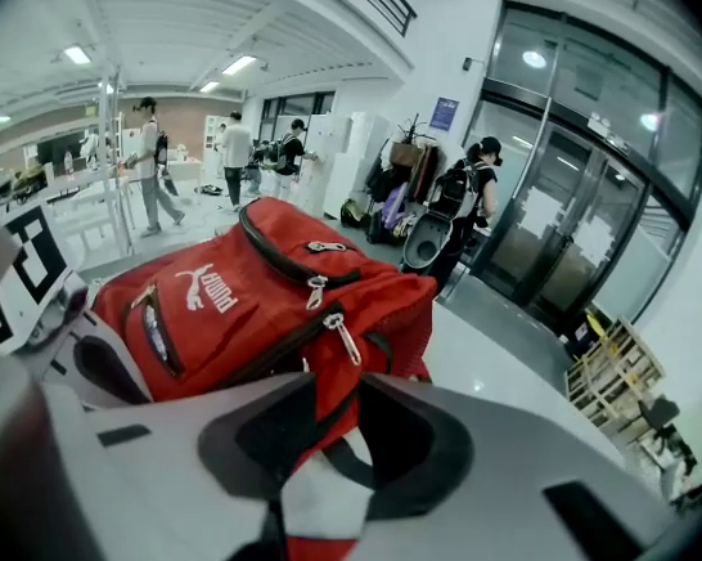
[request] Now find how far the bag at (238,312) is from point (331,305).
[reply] about 8.9 cm
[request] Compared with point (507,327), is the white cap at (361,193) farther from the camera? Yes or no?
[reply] This image doesn't seem to have a white cap in it.
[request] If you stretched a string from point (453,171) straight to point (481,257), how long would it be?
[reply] about 181.0 cm
